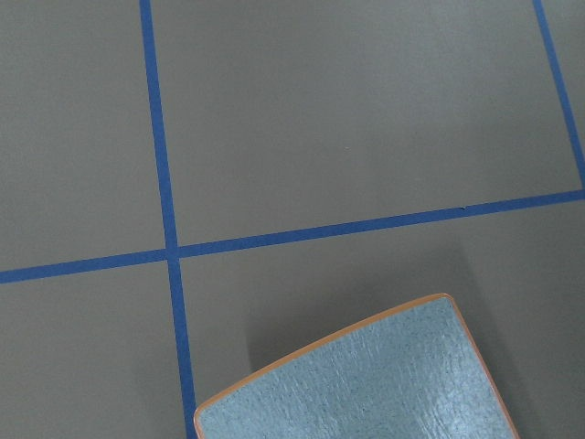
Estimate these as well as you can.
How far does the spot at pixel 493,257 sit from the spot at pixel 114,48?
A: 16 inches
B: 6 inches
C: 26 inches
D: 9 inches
A
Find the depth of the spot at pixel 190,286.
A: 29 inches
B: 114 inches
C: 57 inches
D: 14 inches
D
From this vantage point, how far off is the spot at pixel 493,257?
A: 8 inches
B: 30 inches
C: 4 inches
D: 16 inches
D
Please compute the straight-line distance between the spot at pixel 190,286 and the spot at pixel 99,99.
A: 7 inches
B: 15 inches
A
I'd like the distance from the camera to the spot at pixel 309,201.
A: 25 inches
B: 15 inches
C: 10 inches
B
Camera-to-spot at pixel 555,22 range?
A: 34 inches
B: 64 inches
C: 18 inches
C
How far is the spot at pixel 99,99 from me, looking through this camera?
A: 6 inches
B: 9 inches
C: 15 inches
C
